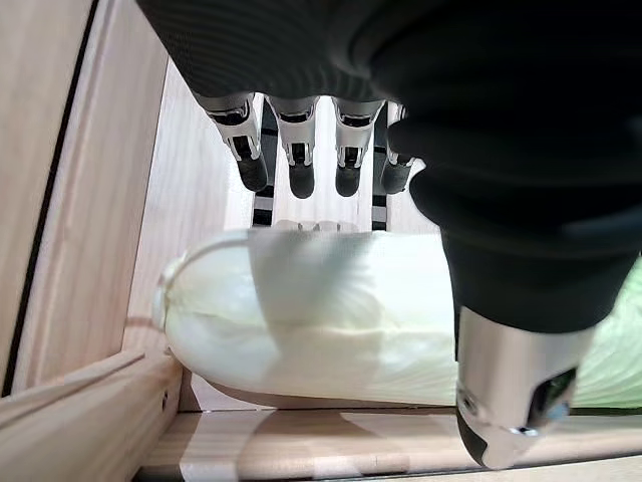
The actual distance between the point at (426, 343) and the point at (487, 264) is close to 0.066 m.
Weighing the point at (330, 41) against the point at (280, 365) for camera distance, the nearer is the point at (330, 41).
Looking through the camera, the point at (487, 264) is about 0.056 m away.
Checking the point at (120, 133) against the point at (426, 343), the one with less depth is the point at (426, 343).
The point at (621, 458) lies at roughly 0.116 m from the camera.
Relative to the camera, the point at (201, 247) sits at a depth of 0.136 m.
